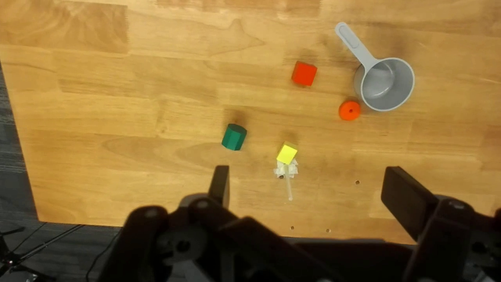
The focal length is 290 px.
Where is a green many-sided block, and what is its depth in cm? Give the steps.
Location: (234, 137)
Edge pixels: (230, 149), (238, 125)
Span in the image = sqrt((238 - 230)^2 + (149 - 125)^2) = 25 px
Real span ≈ 4.9 cm
Depth = focal length * real span / span in the image = 290 * 4.9 / 25 = 56.8 cm
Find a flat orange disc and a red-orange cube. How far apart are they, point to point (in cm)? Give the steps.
Flat orange disc: pixel (349, 111), depth ≈ 53.0 cm
Red-orange cube: pixel (303, 73), depth ≈ 48.4 cm
Offset in the image plane ≈ 10.9 cm
Depth offset = 53.0 - 48.4 = 4.6 cm
Straight-line distance = sqrt(offset in the image plane^2 + depth offset^2) = sqrt(10.9^2 + 4.6^2) = 11.8 cm
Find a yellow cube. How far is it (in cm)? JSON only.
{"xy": [287, 152], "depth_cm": 53.8}
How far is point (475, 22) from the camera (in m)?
0.483
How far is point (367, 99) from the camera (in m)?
0.520
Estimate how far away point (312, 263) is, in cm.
7.5
